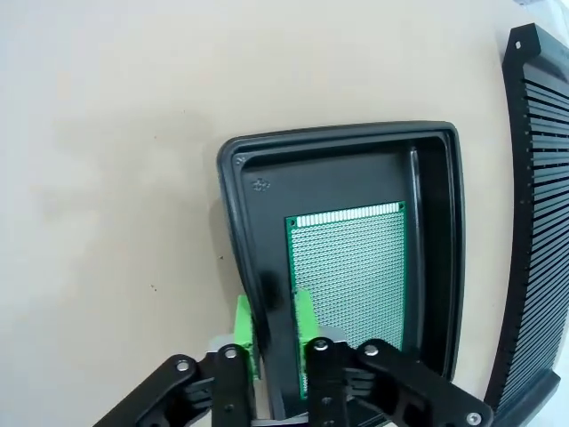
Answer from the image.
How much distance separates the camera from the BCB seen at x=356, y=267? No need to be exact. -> It's about 7in away.
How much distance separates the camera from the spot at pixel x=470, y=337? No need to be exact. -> It's about 10in away.
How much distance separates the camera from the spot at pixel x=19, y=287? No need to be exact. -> It's about 5in away.
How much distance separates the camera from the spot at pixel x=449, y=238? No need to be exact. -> It's about 7in away.
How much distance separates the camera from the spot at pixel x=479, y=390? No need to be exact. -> It's about 11in away.
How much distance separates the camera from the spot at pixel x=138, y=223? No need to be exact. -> It's about 5in away.
